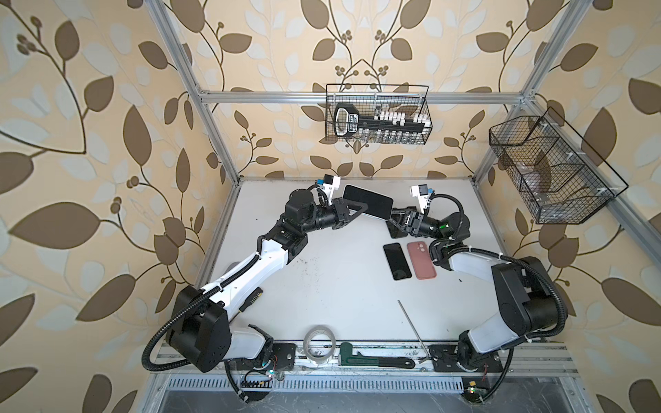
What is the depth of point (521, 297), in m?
0.46
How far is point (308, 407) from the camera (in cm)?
68.3
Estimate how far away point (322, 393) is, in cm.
70.2
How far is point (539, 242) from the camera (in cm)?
88.5
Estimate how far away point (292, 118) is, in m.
1.01
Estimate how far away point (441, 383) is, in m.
0.71
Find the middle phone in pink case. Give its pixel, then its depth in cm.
(399, 268), 93.3 cm
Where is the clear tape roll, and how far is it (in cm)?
(319, 360), 73.0 cm
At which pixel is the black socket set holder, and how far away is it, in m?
(347, 122), 0.851 m
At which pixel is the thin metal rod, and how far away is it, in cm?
(427, 354), 75.5 cm
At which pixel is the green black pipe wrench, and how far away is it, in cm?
(346, 358), 73.9 cm
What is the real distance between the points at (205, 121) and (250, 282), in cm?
78.9
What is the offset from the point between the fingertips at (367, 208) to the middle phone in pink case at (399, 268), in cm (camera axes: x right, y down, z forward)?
14.3, 22.5, 22.6
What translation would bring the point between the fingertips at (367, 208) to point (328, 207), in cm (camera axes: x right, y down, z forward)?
-10.7, -0.2, -4.0
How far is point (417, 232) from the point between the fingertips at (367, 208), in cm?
15.1
